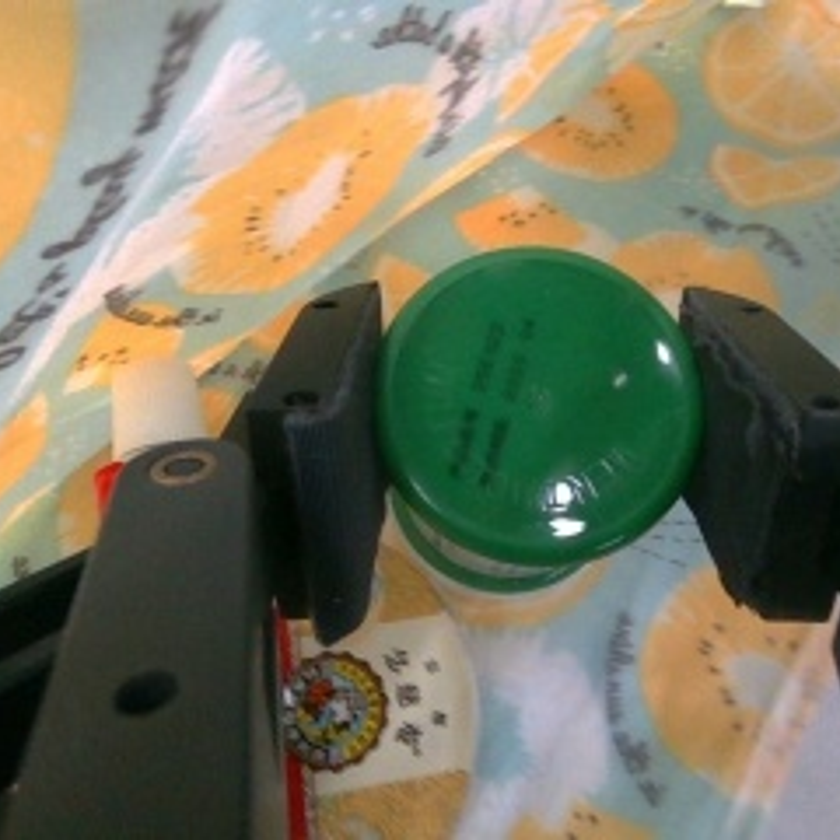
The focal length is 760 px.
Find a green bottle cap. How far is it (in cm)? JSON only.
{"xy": [537, 411], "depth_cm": 9.7}
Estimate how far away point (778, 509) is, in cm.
8.3
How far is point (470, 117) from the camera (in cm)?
19.4
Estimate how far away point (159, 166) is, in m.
0.184
